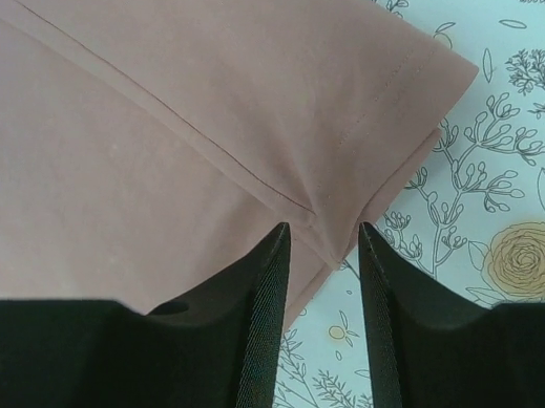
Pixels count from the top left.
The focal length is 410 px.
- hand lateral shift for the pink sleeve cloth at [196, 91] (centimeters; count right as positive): -6.0
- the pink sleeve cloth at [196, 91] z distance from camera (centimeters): 19.2
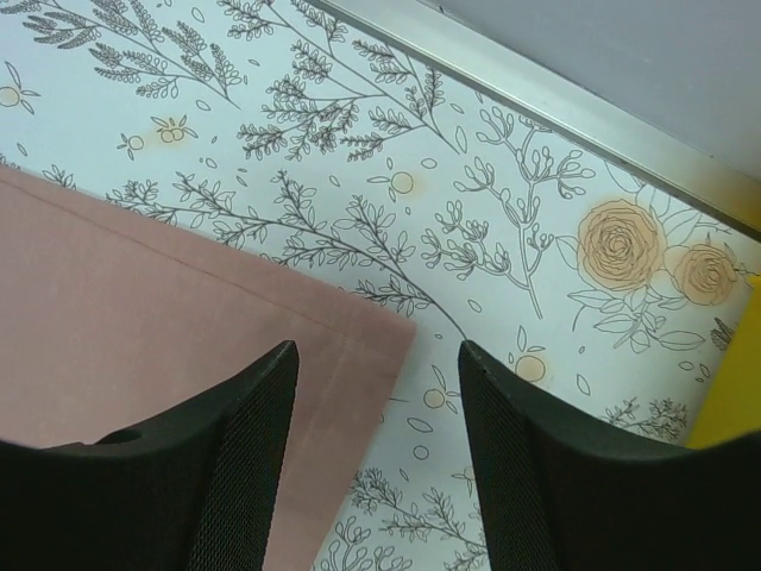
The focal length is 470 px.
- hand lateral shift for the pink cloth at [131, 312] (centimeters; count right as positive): -9.8
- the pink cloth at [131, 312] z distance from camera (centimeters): 18.5
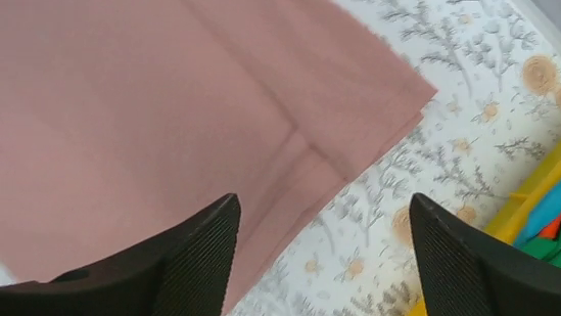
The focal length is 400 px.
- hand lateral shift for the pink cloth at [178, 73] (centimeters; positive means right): -13.1
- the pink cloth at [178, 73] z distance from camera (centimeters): 35.3
